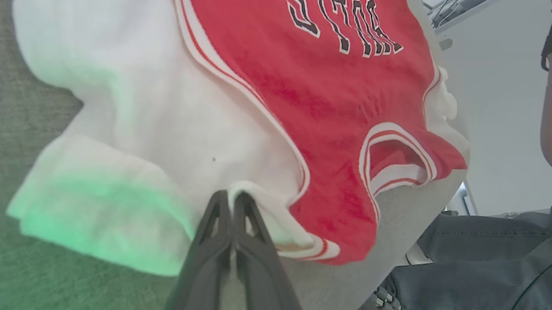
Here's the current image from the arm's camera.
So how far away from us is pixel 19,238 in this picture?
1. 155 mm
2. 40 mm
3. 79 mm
3.
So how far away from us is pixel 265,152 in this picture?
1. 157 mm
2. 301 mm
1.
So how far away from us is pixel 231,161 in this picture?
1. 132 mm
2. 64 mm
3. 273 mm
1.
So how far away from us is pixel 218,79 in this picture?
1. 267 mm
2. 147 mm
2.
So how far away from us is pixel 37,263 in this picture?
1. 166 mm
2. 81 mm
2.
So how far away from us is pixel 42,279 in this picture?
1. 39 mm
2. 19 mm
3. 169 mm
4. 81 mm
4.
